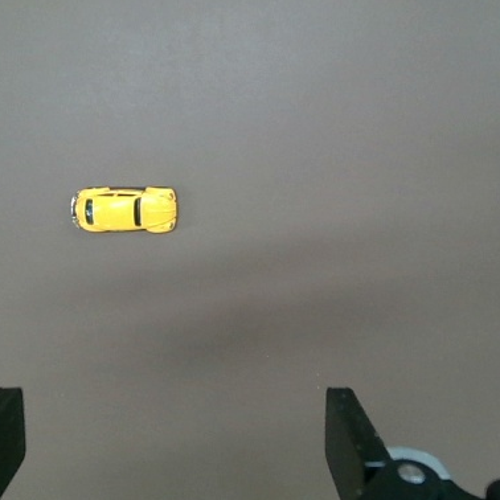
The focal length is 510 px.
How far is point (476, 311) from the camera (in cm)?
56.8
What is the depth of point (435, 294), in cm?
56.5
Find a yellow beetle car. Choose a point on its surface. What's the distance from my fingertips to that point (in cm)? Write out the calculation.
Where the fingertips would meet: pixel (176, 398), depth ≈ 16.4 cm
Yellow beetle car: pixel (97, 208), depth ≈ 51.9 cm
Forward = object depth − fingertip depth = 51.9 − 16.4 = 35.5 cm
Right of the fingertips ≈ -10.3 cm
Down from the fingertips ≈ -5.8 cm
Straight-line distance = √(forward² + right² + down²) = √(35.5² + (-10.3)² + (-5.8)²) = 37.4 cm
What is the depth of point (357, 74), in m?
0.53
